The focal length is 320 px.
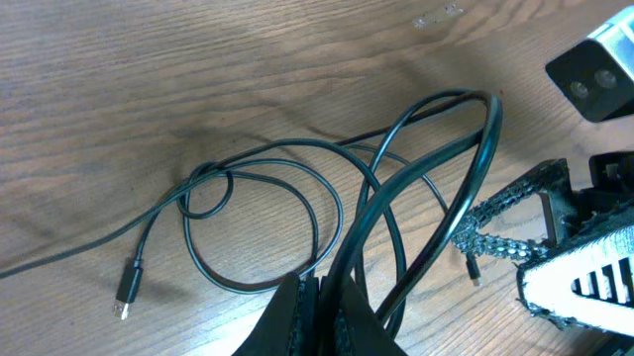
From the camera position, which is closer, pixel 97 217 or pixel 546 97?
pixel 97 217

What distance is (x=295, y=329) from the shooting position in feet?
0.225

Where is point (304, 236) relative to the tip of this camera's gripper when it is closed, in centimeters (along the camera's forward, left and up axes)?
(21.0, 1.3, -2.2)

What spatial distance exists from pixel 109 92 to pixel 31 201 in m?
0.110

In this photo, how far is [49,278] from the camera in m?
0.247

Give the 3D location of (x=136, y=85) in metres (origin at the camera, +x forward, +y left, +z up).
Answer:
(0.295, 0.170, 0.086)

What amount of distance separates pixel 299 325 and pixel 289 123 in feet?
0.883

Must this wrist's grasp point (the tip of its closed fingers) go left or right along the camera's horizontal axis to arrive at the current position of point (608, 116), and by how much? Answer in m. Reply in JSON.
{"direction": "right", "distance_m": 0.144}

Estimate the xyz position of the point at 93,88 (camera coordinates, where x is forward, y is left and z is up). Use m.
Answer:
(0.285, 0.203, 0.081)

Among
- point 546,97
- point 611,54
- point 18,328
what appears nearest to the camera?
point 611,54

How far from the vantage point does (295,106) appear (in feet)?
1.088

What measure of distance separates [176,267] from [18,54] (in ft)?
0.755

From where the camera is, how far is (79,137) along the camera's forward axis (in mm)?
274

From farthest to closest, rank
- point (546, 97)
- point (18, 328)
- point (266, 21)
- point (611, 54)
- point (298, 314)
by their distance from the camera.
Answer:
1. point (546, 97)
2. point (266, 21)
3. point (18, 328)
4. point (611, 54)
5. point (298, 314)

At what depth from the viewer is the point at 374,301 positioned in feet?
1.016

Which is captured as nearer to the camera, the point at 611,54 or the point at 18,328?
the point at 611,54

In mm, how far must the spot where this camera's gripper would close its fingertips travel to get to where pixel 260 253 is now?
206

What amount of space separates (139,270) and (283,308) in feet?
0.788

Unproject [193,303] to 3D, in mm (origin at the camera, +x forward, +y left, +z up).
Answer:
(269, 106, -105)

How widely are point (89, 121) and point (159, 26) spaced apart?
11.5cm

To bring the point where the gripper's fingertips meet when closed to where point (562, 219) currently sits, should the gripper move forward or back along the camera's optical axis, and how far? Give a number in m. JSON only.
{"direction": "forward", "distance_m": 0.084}

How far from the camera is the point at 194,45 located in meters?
0.318

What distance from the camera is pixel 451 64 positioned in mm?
397

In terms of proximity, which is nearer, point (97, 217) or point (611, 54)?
point (611, 54)

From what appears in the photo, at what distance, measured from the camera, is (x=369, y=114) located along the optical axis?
352mm

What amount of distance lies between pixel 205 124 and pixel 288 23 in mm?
148

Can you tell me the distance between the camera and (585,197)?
0.180m
